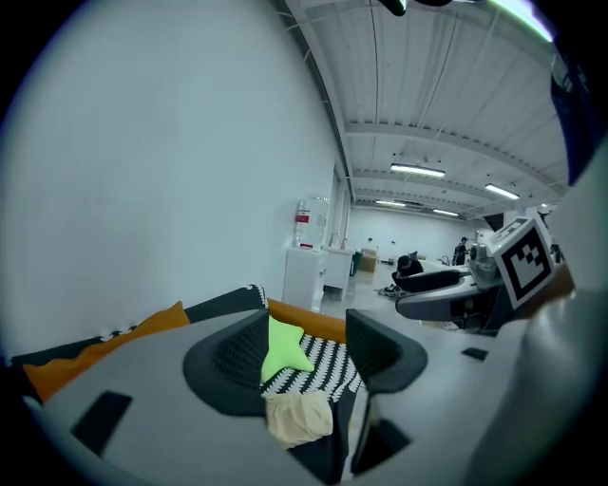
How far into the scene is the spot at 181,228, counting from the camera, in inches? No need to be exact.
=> 16
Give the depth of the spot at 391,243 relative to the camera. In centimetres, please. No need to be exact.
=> 550
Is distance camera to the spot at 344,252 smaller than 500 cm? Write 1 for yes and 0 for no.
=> 1
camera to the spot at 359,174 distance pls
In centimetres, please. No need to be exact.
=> 363
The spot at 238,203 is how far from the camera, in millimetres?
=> 634
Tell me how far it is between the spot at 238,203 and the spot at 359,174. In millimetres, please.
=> 3885
